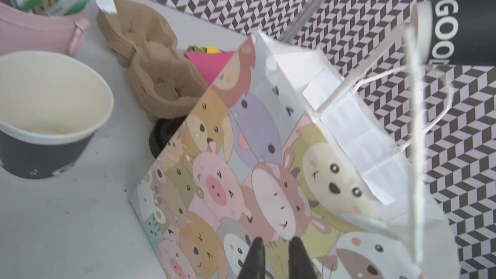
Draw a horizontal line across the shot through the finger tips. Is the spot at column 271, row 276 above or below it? Below
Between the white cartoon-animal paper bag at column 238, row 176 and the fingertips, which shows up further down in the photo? The fingertips
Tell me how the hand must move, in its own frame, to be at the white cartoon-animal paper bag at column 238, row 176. 2.4 cm left / 3.3 cm down / 8.0 cm forward
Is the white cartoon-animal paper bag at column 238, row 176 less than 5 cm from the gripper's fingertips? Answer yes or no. No
